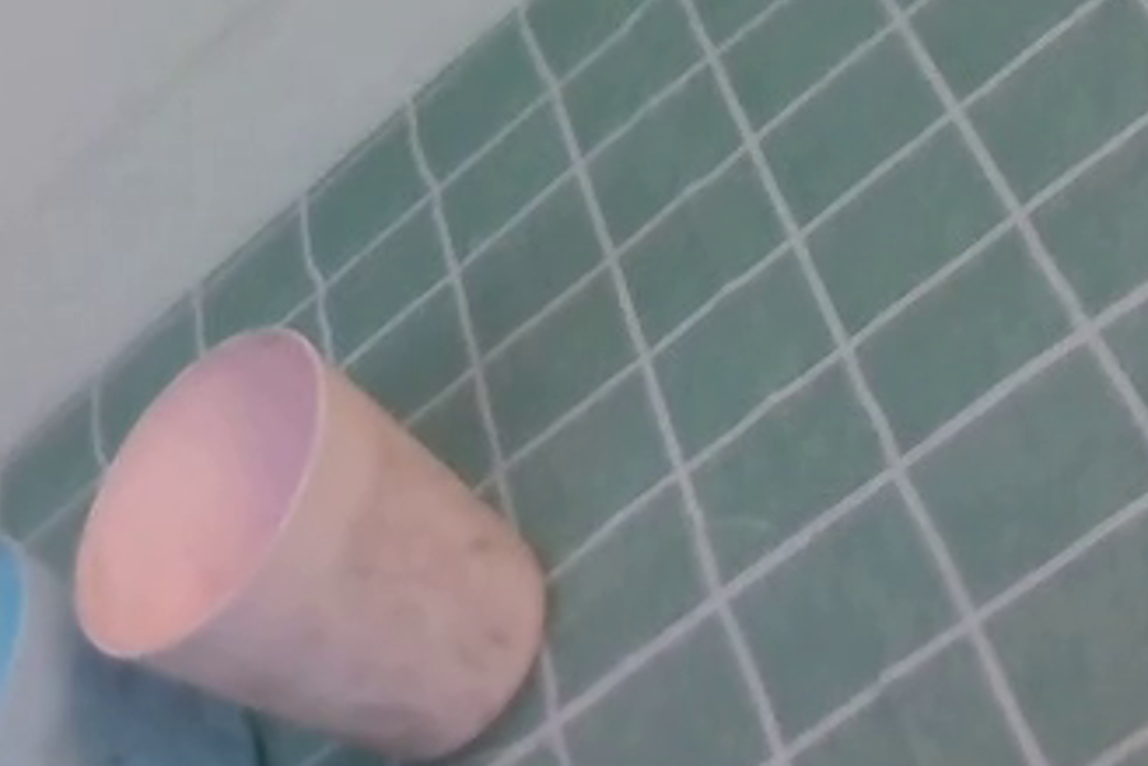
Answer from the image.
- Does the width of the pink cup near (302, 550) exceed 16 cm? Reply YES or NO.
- NO
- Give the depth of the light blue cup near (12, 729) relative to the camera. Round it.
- approx. 45 cm
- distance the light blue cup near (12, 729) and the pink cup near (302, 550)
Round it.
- approx. 9 cm
